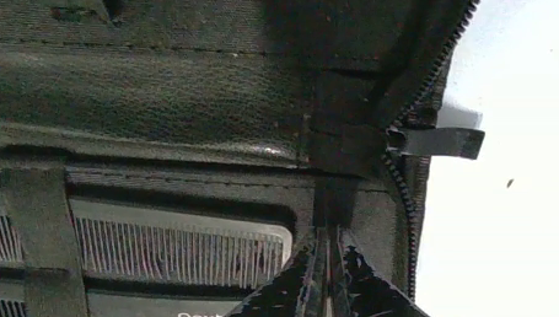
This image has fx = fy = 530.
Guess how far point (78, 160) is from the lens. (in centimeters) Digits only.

15.0

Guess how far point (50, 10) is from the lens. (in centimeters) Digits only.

13.1

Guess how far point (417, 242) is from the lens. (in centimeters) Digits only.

15.1

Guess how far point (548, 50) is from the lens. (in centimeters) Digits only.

13.1

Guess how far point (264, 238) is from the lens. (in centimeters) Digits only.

15.0

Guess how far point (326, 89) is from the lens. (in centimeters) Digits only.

13.2

